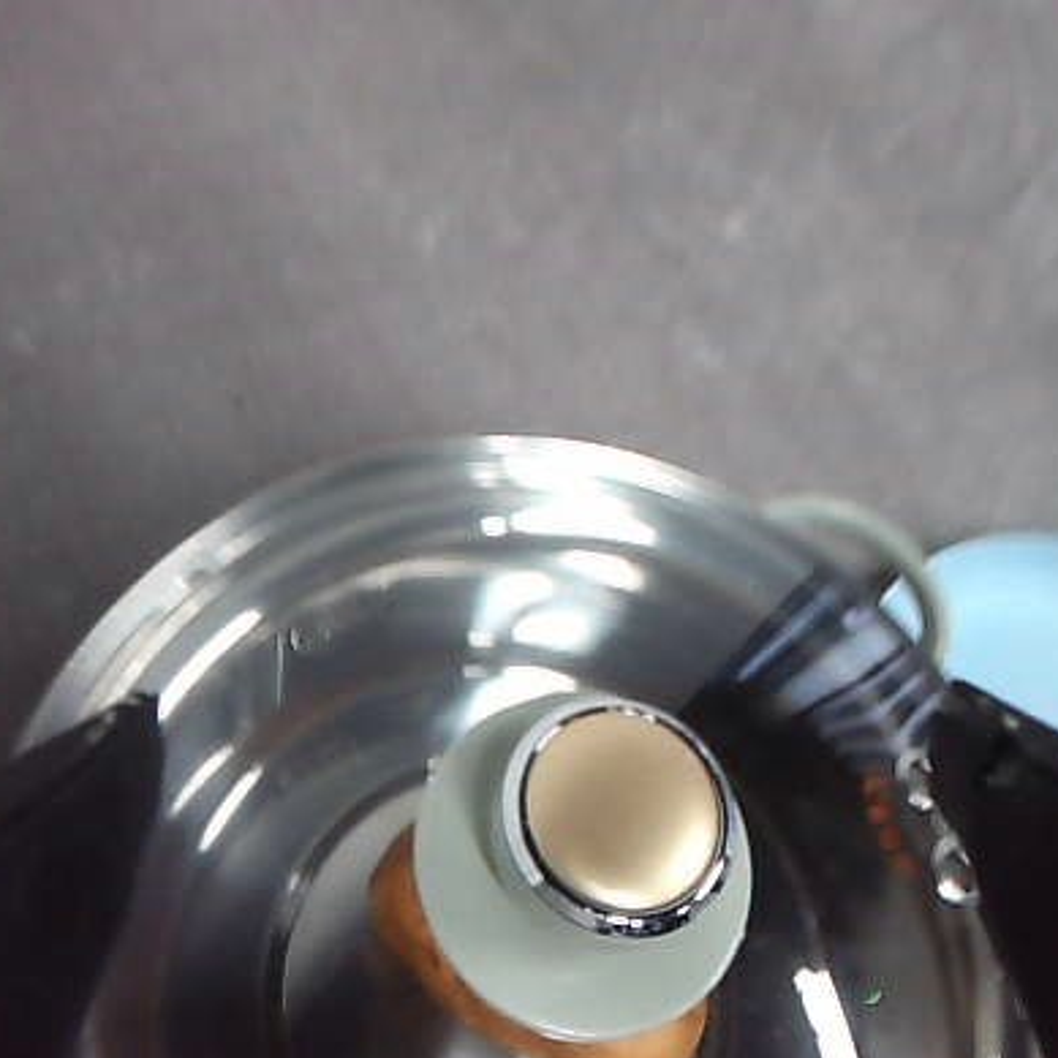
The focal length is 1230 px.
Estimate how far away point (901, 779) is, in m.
0.317
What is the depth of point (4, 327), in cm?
50.5
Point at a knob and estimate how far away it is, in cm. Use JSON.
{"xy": [586, 871], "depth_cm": 23.2}
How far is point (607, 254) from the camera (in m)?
0.592
